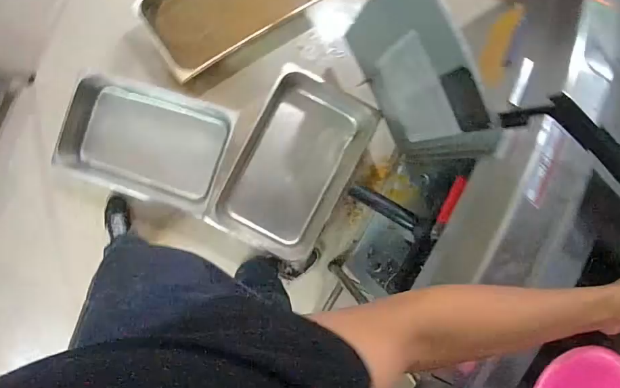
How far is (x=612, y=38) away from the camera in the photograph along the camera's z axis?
511mm

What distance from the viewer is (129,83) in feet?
4.07

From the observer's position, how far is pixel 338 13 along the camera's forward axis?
1421 mm

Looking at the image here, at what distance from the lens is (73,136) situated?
3.833 ft

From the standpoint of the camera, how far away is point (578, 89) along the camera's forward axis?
524mm

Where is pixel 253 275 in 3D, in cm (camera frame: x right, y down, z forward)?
(-16.7, 24.1, 120.8)

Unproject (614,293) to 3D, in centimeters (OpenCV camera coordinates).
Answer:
(30.6, 8.6, 32.0)

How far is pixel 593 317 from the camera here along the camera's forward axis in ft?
1.04

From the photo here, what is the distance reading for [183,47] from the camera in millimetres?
1181

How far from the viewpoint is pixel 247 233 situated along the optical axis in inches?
48.28

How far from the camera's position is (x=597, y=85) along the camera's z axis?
0.52 m

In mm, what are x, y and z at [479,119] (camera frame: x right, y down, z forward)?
(321, -142, 726)
